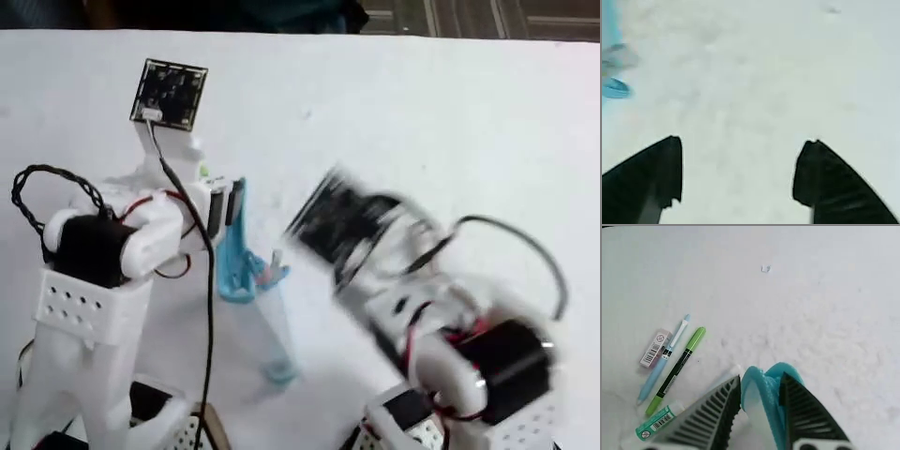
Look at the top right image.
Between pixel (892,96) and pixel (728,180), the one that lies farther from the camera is pixel (892,96).
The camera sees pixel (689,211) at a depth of 0.334 metres.
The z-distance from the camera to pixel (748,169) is 0.361 metres.
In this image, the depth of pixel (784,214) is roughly 0.368 metres.
